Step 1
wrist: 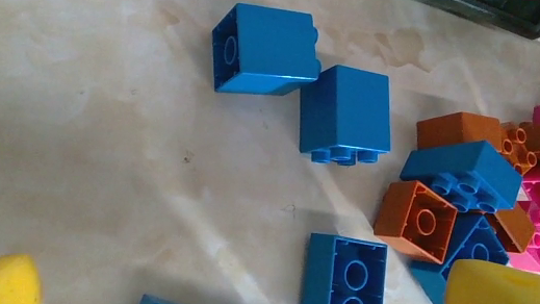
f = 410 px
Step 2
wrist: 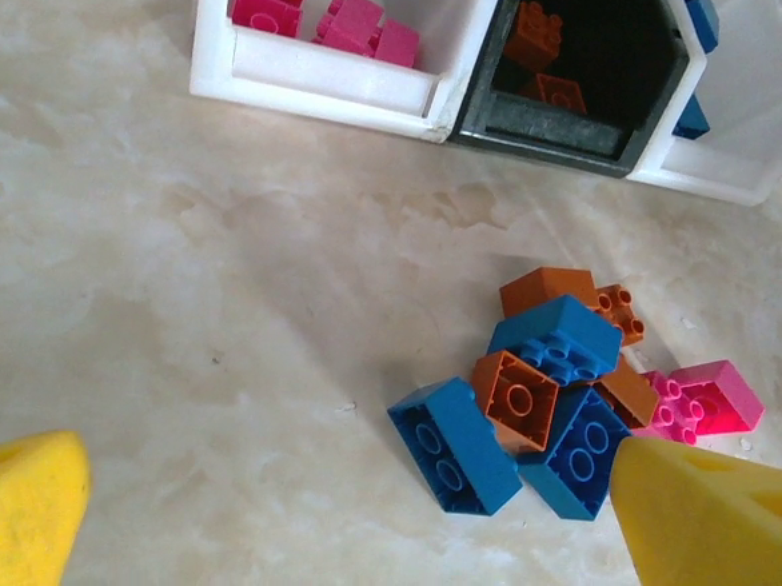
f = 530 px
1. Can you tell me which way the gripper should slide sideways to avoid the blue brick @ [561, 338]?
Left.
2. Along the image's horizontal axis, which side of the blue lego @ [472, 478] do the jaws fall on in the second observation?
Left.
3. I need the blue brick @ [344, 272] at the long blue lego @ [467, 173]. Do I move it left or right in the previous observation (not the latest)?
Right.
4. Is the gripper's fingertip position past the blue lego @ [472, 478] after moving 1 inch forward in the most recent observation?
No.
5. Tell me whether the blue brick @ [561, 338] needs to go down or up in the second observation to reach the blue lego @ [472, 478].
Down.
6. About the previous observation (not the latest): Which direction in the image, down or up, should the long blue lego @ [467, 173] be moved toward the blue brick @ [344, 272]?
Down.
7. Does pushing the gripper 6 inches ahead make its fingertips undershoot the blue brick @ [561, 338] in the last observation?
No.
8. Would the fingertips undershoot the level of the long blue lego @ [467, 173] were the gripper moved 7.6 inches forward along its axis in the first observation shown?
No.
